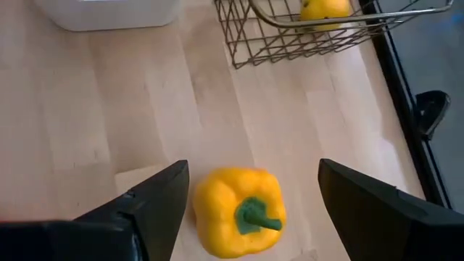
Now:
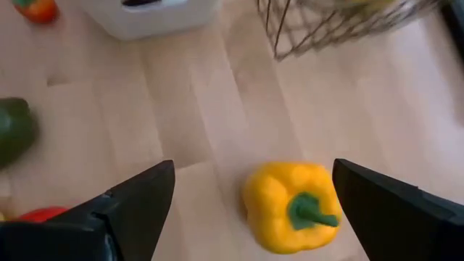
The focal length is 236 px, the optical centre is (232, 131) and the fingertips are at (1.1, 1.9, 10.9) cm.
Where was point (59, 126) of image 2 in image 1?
out of view
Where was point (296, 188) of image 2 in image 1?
[244, 193]
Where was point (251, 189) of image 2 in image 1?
[201, 194]
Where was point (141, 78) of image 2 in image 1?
[89, 73]
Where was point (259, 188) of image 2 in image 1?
[208, 193]
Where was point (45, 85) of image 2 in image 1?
out of view
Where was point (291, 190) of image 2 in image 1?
[240, 195]
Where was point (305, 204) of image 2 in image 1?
[252, 209]
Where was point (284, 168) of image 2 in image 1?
[233, 174]
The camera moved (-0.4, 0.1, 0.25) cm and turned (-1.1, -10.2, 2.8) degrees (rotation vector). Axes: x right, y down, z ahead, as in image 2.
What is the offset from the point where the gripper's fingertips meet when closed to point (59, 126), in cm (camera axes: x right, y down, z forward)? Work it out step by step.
Same point in image 1: out of view, so can't triangulate
Depth ≈ 23.1 cm
Right of the camera ≈ -17.1 cm
Down from the camera ≈ -0.5 cm
Offset = (right, down, depth) - fingertips = (-17.1, -0.5, 23.1) - (1.1, 1.9, 10.9) = (-18.2, -2.4, 12.2) cm
Would closing now pinch that exact spot? no
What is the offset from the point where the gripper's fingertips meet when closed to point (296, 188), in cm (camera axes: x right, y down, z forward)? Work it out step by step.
Same point in image 1: (244, 193)
Lens distortion: small
Without the rotation = (244, 193) rotated by (1.1, 10.2, -2.8) degrees = (290, 188)
Parallax in x = 290 - 296 = -6 px, too small to triangulate
Depth ≈ 17.4 cm
Right of the camera = (x - centre x) * depth / focal length = (296 - 232) * 17.4 / 236 = 4.7 cm
Down from the camera = (y - centre y) * depth / focal length = (188 - 131) * 17.4 / 236 = 4.2 cm
Offset = (right, down, depth) - fingertips = (4.7, 4.2, 17.4) - (1.1, 1.9, 10.9) = (3.6, 2.3, 6.5) cm
Would closing now pinch that exact spot? no
